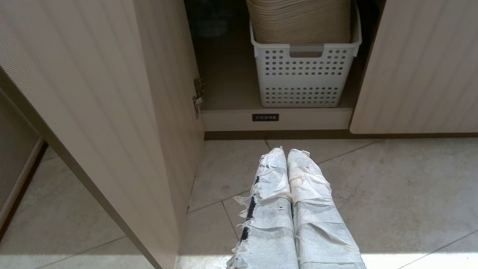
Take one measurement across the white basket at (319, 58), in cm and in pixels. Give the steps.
Real size ≈ 24.4 cm
Endpoints: (257, 69), (356, 53)
Size in the image = √((356 - 257)² + (69 - 53)²) = 100 px
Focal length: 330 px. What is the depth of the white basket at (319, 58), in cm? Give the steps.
Distance = focal length × real size / size in the image = 330 × 24.4 / 100 = 80.5 cm
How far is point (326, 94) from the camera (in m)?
0.896
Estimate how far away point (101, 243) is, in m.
0.805
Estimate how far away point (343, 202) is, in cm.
85.1
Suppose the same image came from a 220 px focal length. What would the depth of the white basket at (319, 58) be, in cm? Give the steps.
Distance = focal length × real size / size in the image = 220 × 24.4 / 100 = 53.7 cm
